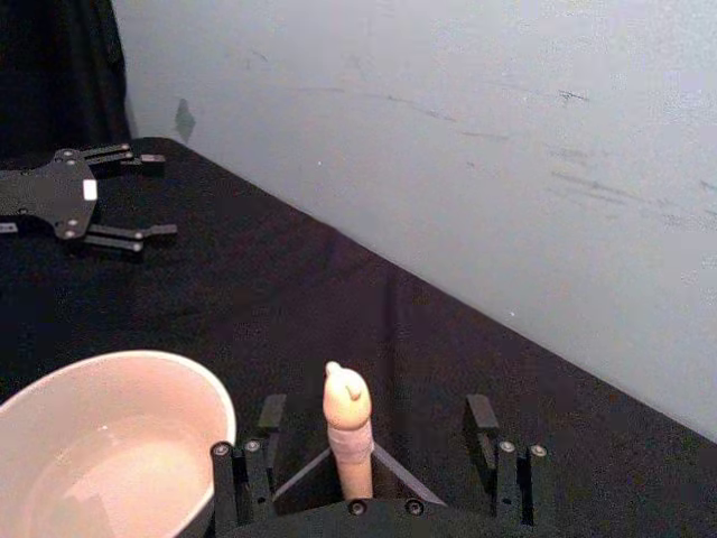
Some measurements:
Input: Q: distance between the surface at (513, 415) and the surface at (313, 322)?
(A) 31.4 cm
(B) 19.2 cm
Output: (B) 19.2 cm
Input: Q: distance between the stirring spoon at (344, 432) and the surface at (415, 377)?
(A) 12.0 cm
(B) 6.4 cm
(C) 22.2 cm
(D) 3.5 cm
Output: (C) 22.2 cm
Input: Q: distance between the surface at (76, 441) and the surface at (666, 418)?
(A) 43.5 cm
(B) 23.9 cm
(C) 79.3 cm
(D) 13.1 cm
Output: (A) 43.5 cm
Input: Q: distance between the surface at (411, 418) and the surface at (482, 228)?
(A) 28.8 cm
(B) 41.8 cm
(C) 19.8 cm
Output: (C) 19.8 cm
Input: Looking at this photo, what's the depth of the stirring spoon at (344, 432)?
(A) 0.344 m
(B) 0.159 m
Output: (B) 0.159 m
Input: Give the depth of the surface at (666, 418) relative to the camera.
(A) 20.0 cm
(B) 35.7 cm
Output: (B) 35.7 cm
